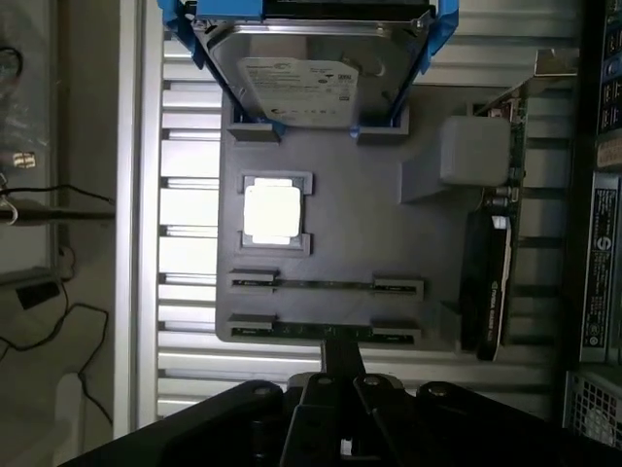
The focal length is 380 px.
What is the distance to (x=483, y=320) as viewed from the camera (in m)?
0.230

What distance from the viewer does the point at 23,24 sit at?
1.030 m

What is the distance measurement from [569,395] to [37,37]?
1376 mm

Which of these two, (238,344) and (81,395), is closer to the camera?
(238,344)

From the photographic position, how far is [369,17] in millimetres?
150

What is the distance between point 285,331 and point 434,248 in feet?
0.433

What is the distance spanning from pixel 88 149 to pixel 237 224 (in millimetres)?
1078

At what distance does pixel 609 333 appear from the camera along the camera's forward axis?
0.281 metres

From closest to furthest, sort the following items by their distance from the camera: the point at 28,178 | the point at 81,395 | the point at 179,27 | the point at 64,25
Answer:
the point at 179,27
the point at 28,178
the point at 64,25
the point at 81,395

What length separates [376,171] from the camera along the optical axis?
299 mm

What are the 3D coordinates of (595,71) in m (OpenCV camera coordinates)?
(0.207, -0.121, 0.274)

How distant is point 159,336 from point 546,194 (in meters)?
0.334

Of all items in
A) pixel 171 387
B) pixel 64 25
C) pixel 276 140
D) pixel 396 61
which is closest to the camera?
pixel 396 61

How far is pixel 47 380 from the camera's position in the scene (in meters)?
1.230

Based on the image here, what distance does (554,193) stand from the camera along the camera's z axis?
0.298m

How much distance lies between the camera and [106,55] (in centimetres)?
113.7

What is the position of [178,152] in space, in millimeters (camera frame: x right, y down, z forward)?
(-109, -71, 314)

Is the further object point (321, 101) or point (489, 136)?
point (321, 101)

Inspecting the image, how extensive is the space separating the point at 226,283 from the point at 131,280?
0.093 metres

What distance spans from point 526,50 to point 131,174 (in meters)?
0.330

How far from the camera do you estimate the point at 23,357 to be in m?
1.231

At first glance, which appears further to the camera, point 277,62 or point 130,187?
point 130,187

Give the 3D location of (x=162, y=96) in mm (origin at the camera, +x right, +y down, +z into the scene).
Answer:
(-122, -117, 315)
